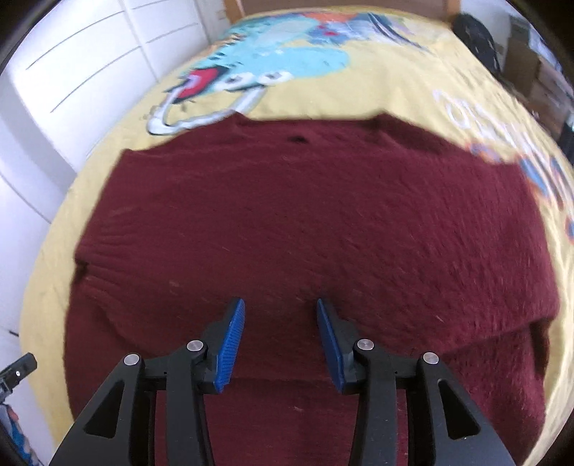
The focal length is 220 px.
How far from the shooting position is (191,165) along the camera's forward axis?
7.69 inches

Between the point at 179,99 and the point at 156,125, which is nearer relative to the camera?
the point at 156,125

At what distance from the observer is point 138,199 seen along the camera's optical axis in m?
0.185

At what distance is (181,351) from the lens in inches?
2.76

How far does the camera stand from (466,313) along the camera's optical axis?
10.0cm

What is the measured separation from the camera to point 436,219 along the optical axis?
0.423 feet

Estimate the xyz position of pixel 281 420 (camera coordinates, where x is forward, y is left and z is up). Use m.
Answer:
(0.100, 0.001, -0.103)

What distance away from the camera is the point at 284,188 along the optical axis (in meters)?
0.154

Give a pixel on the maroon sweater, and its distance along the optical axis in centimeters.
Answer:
[304,233], 13.7 centimeters

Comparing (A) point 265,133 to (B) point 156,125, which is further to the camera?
(B) point 156,125

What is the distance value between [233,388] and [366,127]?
0.800 feet

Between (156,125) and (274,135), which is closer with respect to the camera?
(274,135)

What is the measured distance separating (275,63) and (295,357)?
1.722 feet

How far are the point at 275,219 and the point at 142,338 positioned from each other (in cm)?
13.2

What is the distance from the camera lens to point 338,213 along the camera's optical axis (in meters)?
0.138

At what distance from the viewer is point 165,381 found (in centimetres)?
6.2

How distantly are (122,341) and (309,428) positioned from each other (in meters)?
0.154

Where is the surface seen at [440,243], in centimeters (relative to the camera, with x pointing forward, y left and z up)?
(12.2, -10.7, 0.1)
